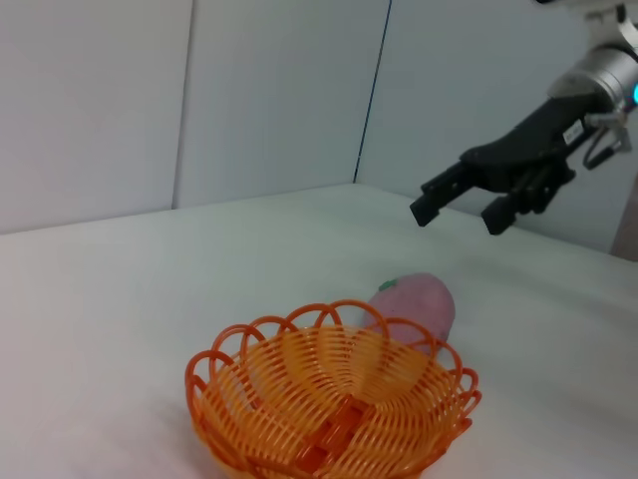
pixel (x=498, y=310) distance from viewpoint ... 50.2 centimetres
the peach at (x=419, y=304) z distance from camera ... 38.7 centimetres
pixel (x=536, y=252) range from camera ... 69.6 centimetres
